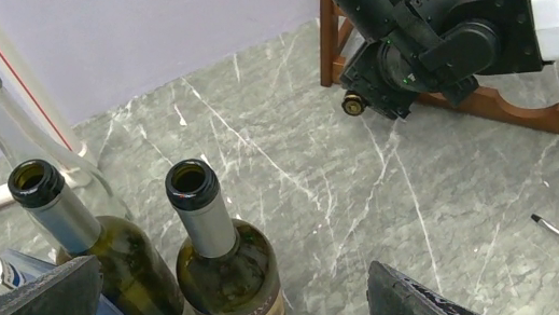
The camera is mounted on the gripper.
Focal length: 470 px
In pixel coordinates, is x of the dark bottle at 140,288 minus x of the wine bottle at 228,282 positive or negative? negative
If this photo were placed immediately to the left of another photo, would the dark bottle at 140,288 be closer to the join than to this photo's outer edge? no
